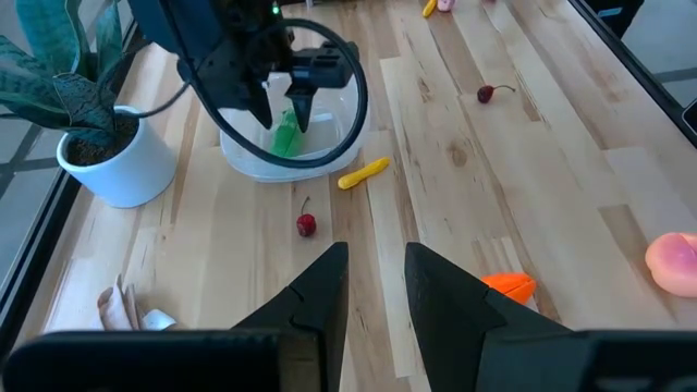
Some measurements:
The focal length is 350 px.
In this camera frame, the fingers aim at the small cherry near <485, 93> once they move up.
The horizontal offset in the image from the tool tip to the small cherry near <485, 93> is 16.0cm to the right.
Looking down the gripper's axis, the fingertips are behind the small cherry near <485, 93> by 37.3cm.
